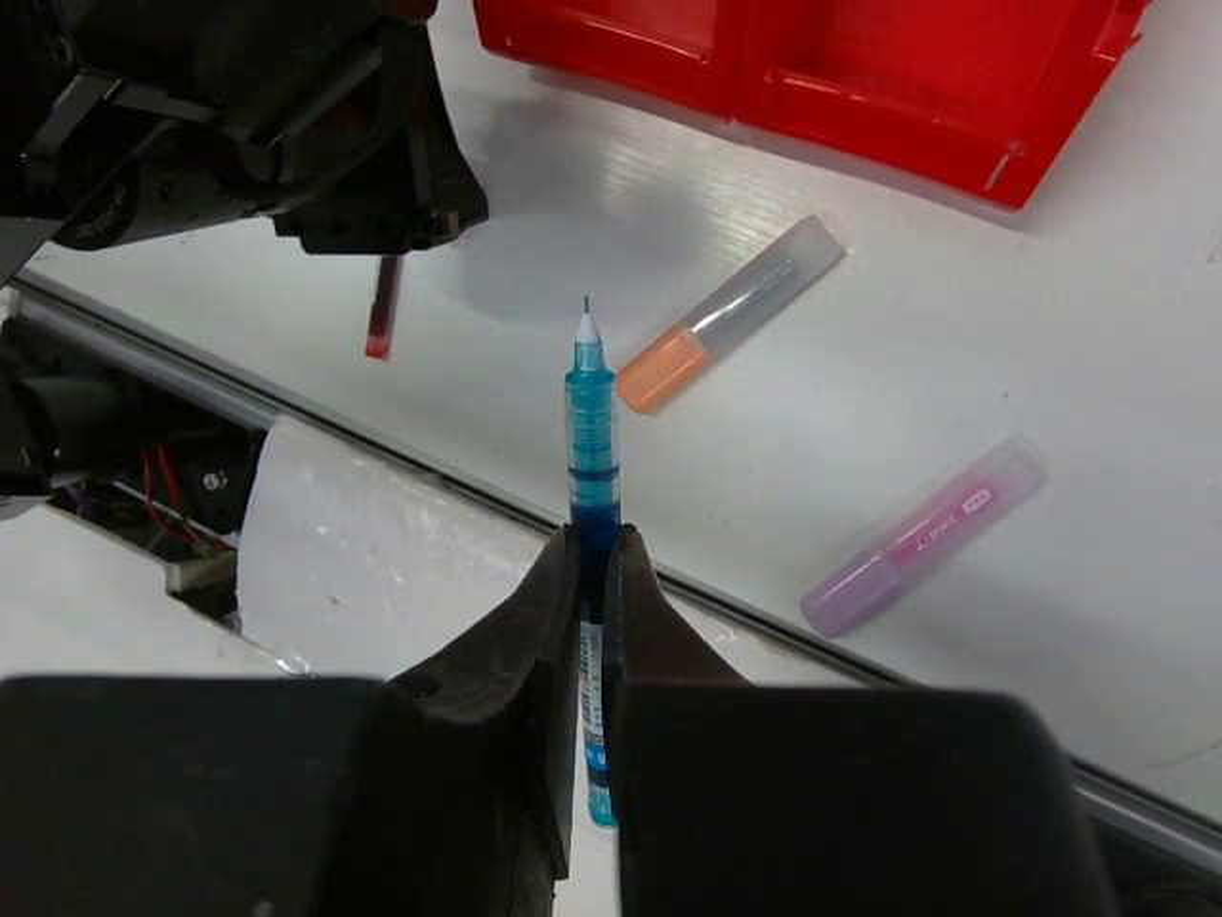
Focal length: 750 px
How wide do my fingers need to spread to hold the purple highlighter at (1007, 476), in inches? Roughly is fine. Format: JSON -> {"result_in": 1}
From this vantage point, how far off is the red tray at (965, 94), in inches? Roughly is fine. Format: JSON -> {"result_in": 12}
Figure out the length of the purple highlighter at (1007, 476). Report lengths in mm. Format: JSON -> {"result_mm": 120}
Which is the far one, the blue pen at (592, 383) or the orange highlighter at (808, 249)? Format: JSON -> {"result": "orange highlighter"}
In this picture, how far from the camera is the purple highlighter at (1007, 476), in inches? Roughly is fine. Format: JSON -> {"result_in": 13}
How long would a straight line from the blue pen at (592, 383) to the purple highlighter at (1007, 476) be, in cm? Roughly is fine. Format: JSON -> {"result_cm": 26}
